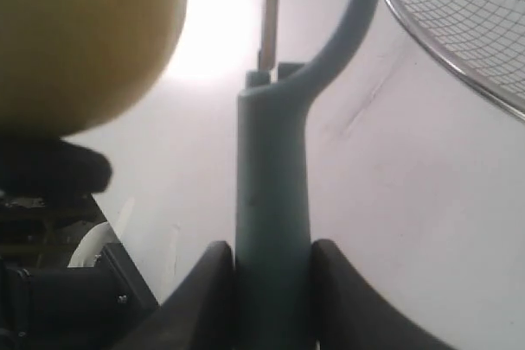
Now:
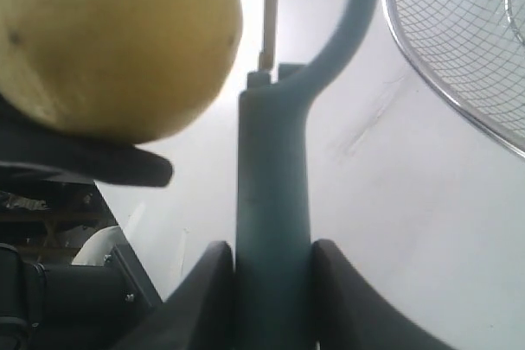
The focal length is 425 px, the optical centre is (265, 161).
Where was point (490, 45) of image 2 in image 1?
[496, 6]
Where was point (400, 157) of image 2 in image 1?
[400, 137]
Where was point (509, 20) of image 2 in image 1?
out of view
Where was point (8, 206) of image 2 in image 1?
[7, 204]
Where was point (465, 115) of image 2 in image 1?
[473, 85]
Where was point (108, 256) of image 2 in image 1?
[98, 256]
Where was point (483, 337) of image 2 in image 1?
[500, 332]
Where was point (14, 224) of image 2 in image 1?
[12, 223]
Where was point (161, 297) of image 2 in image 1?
[155, 297]
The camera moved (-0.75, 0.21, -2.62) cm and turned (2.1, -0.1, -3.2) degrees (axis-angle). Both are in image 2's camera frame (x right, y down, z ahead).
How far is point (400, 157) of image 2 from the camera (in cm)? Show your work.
In image 1: (400, 137)
Lens distortion: small
Without the rotation = (400, 137) rotated by (-2.1, 0.1, 3.2) degrees = (401, 160)
Disparity in y = 160 − 157 = 3 px, too small to triangulate
Estimated depth ≈ 29.0 cm
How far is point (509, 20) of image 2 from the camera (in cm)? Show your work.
In image 1: out of view, so can't triangulate
Estimated depth ≈ 25.8 cm
